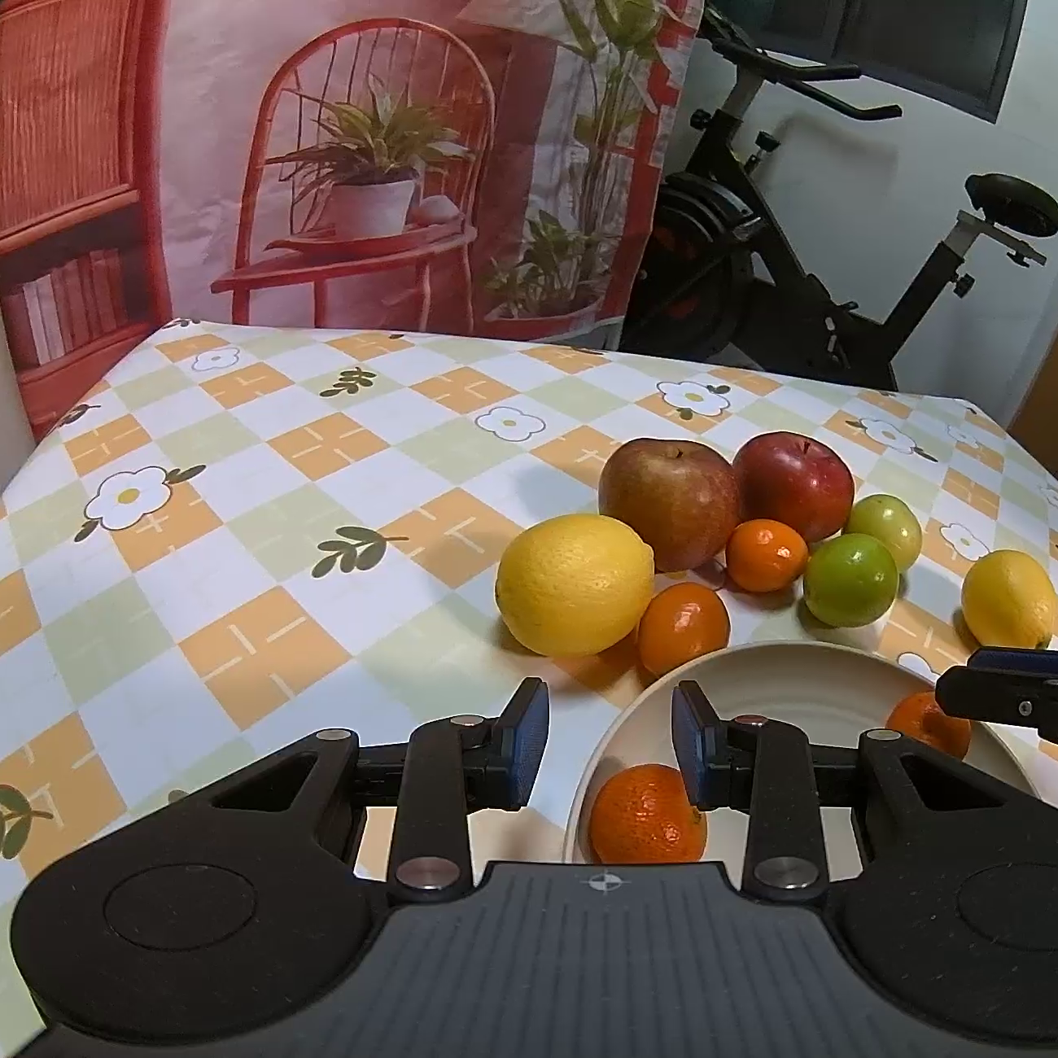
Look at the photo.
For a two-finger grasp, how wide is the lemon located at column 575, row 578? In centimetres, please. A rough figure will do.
6
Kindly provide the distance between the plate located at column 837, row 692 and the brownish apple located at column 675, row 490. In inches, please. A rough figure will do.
4
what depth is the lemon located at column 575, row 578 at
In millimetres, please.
218
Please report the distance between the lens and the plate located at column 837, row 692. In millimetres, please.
240
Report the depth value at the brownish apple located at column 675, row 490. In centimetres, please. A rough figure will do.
26
